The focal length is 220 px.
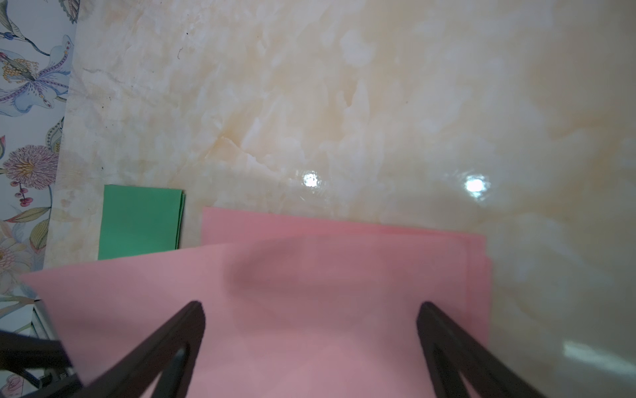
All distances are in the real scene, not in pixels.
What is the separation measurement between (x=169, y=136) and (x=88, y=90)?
13.43 inches

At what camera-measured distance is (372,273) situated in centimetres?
10.8

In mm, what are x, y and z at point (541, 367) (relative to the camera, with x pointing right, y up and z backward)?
(81, -58, -78)

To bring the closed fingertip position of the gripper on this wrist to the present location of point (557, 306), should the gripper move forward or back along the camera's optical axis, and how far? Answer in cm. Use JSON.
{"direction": "back", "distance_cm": 1.8}

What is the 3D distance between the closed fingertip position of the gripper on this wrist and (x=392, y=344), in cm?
3.9

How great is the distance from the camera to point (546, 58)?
84 millimetres

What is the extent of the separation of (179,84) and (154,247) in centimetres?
15.6

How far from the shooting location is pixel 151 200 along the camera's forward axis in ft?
0.77

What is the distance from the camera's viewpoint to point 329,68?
135 millimetres

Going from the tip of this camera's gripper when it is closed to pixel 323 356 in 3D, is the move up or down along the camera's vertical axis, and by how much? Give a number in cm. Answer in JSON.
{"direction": "down", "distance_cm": 3.0}

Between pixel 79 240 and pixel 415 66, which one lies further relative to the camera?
pixel 79 240

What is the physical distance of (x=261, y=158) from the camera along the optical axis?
158 mm

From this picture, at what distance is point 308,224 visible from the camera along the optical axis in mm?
133

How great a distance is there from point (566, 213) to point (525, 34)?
66mm

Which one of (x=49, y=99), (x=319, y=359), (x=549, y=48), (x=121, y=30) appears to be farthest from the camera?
(x=49, y=99)

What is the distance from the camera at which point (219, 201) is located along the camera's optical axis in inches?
7.05

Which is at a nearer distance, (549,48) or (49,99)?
(549,48)

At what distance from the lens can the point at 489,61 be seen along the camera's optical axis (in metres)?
0.09

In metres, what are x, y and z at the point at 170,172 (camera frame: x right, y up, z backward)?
(-0.141, 0.017, -0.223)

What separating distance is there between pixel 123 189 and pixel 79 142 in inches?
10.03

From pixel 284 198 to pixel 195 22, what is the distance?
0.20 metres

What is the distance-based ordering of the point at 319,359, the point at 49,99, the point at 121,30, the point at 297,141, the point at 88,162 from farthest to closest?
the point at 49,99 > the point at 88,162 > the point at 121,30 > the point at 297,141 > the point at 319,359

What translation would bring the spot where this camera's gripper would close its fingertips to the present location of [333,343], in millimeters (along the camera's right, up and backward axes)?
(11, -23, -20)

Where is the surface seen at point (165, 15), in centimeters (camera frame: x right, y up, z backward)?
(-17.1, 19.3, -26.1)

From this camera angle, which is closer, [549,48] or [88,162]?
[549,48]

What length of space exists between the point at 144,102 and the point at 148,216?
133 millimetres

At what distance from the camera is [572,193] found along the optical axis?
7.8 cm
